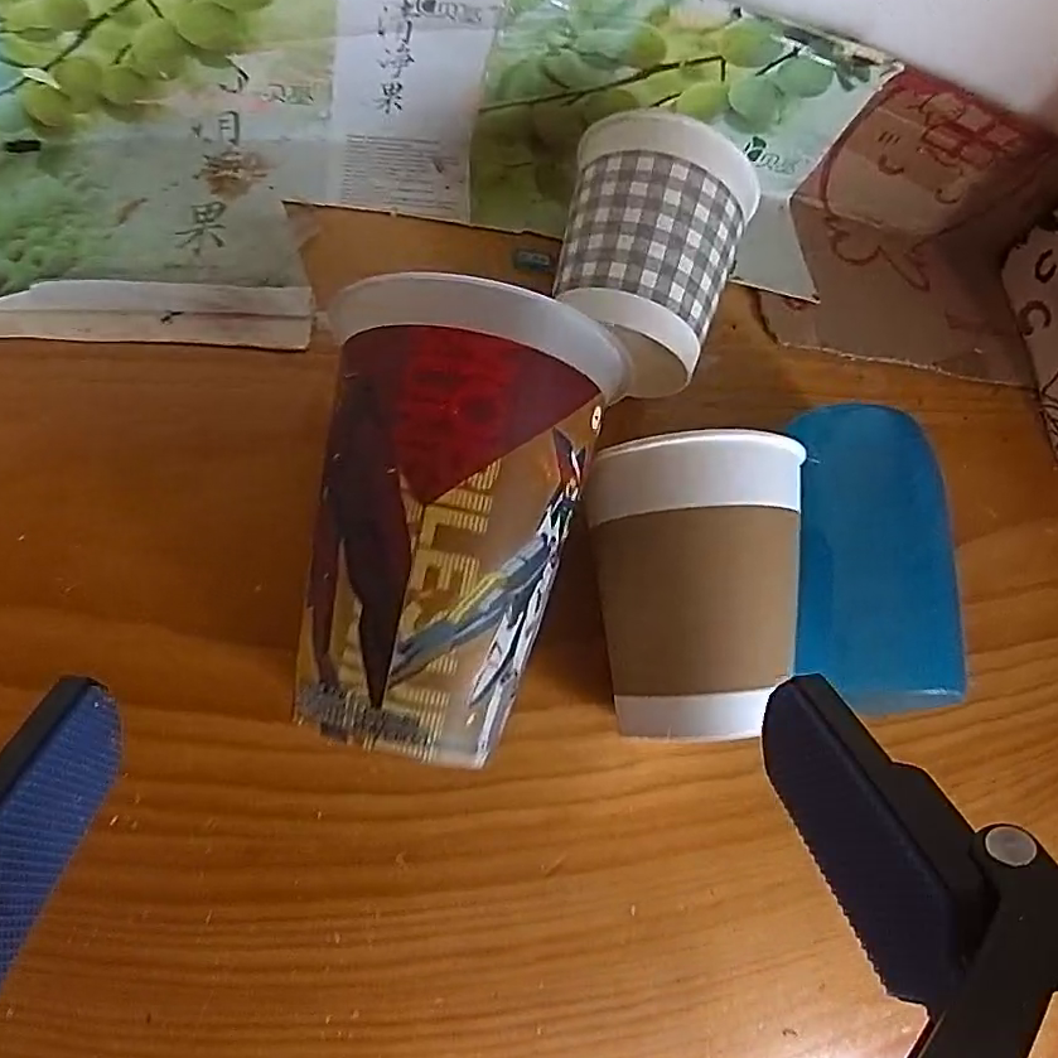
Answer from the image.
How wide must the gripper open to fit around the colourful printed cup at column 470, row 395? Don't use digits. six centimetres
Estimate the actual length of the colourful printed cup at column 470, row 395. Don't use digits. eleven centimetres
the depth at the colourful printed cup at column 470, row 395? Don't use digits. eighteen centimetres
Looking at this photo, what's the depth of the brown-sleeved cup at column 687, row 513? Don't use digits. twenty centimetres
